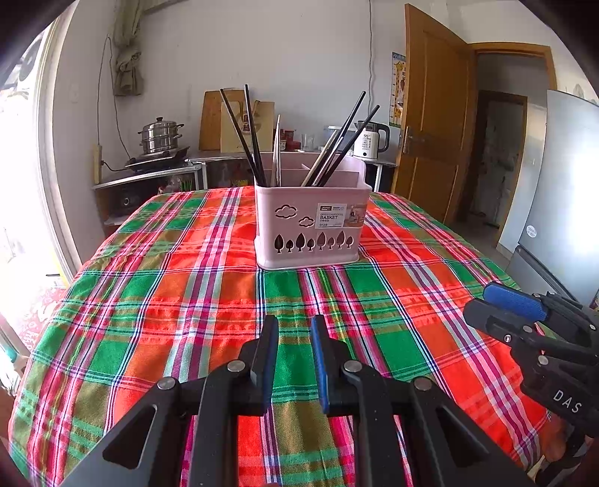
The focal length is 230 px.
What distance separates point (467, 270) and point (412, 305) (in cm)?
17.5

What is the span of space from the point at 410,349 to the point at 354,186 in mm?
229

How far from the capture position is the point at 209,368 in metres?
0.17

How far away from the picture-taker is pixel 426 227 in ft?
1.52

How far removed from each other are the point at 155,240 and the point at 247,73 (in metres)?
1.49

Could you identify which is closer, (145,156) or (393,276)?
(393,276)

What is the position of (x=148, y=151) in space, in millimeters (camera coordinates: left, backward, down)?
(878, -1040, -659)

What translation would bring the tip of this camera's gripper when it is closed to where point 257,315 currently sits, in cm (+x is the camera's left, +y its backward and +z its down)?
(4.1, -10.4, 2.1)

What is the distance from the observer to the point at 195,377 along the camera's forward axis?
6.45 inches

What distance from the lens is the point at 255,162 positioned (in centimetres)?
25.5

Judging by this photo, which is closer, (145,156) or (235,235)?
(235,235)

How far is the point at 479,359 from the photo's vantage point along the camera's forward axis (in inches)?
7.01

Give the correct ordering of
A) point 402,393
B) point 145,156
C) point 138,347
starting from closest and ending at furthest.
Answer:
point 402,393 < point 138,347 < point 145,156

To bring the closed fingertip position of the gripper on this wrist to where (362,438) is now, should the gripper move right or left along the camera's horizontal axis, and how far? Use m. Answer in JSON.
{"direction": "right", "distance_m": 0.018}

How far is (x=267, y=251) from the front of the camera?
0.968 ft

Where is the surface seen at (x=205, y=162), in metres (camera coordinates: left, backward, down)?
(0.477, -1.058, -0.525)

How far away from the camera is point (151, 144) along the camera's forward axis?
3.340 feet

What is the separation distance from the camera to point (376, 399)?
61mm

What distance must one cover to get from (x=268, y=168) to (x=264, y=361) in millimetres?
293

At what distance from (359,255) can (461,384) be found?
9.43 inches

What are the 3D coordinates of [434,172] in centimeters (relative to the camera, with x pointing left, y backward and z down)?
(-98.5, -134.3, -64.6)

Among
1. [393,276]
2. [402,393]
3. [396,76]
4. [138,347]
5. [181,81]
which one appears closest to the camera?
[402,393]

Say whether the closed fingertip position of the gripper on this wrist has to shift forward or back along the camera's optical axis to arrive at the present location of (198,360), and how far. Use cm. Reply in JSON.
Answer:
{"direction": "forward", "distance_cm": 4.9}

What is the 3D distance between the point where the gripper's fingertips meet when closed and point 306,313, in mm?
112

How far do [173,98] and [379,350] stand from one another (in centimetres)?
180.6

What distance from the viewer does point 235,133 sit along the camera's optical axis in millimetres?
1155

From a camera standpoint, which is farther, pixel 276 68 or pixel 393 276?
pixel 276 68
